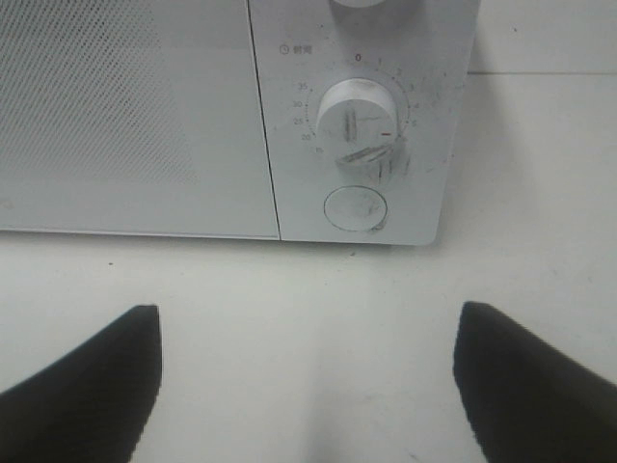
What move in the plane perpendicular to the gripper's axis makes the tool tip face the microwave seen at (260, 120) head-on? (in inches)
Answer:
Left: 0.8 inches / up: 1.2 inches
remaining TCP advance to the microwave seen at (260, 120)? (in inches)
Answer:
5.4 inches
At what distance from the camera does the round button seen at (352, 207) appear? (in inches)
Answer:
10.6 inches
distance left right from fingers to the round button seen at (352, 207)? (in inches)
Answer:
Right: 1.1 inches
